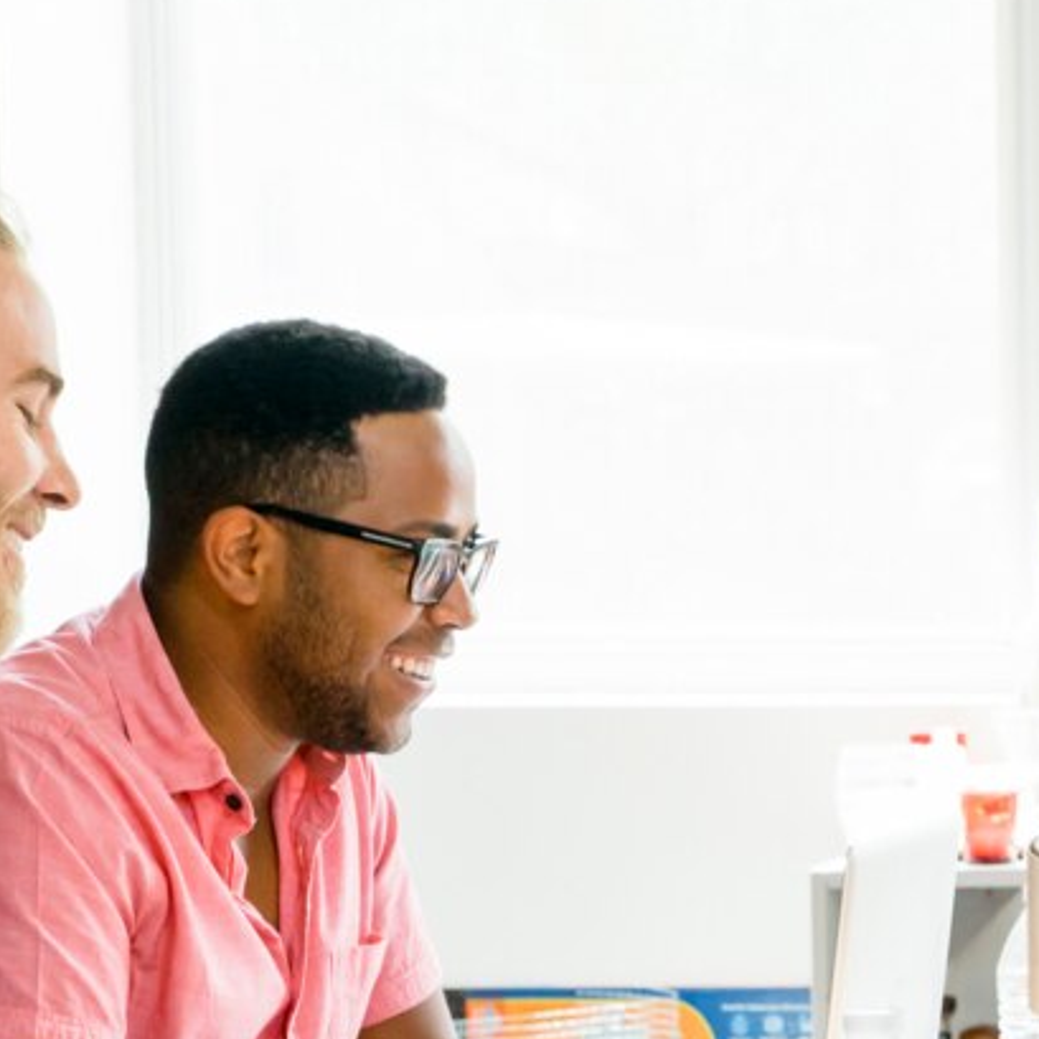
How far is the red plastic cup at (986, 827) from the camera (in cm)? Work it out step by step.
Opposite edges: (989, 789), (989, 865)
Real size ≈ 7.3 cm
Apparent size = 865 − 789 = 76 px
Focal length ≈ 5630 px
Distance from the camera = focal length × real size / apparent size = 5630 × 7.3 / 76 = 540.8 cm
